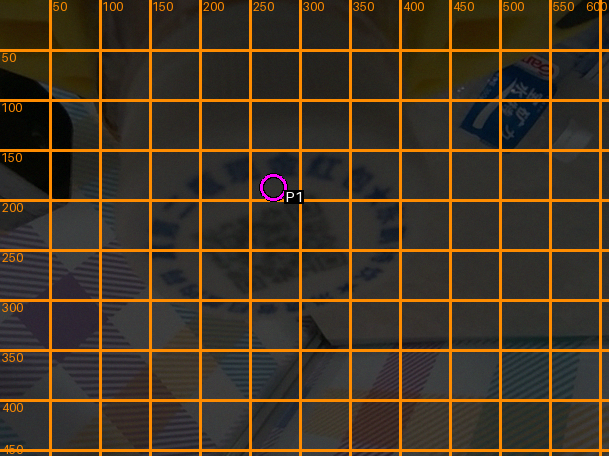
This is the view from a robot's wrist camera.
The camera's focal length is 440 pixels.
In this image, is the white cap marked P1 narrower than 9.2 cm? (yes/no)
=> yes
